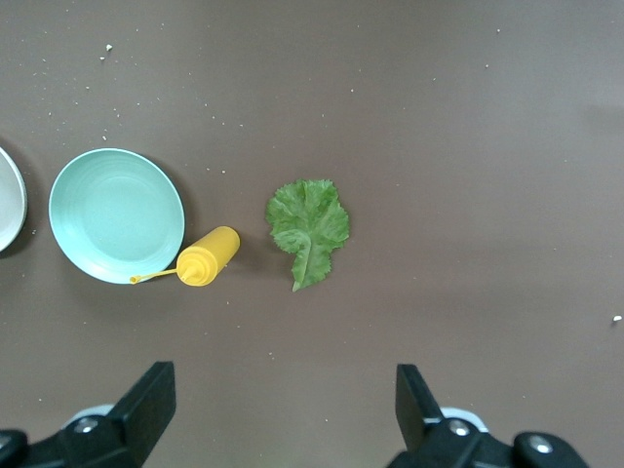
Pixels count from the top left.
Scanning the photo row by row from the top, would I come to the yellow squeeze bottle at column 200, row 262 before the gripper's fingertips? yes
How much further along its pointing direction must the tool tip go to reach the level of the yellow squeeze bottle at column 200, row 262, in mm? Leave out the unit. 258
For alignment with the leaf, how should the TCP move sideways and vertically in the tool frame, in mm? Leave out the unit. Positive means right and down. [+3, -42]
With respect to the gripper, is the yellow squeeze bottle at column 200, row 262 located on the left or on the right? left
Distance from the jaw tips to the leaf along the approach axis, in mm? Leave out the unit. 391
